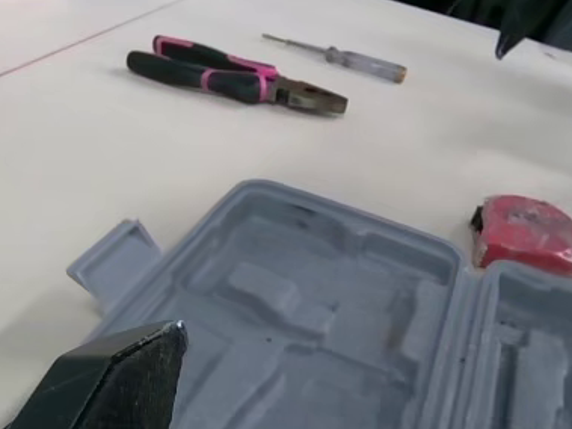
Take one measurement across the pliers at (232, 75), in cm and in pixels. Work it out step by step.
Actual size ≈ 15.4 cm
Edge pixels: (131, 51), (346, 103)
Apparent size = √((346 − 131)² + (103 − 51)²) = 221 px
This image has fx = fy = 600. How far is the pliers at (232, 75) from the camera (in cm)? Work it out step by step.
Depth = focal length × actual size / apparent size = 600 × 15.4 / 221 = 41.8 cm
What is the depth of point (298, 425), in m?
0.210
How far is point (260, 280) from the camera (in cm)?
25.0
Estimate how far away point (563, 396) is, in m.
0.241
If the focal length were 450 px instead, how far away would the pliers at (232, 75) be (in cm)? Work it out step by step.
Depth = focal length × actual size / apparent size = 450 × 15.4 / 221 = 31.4 cm
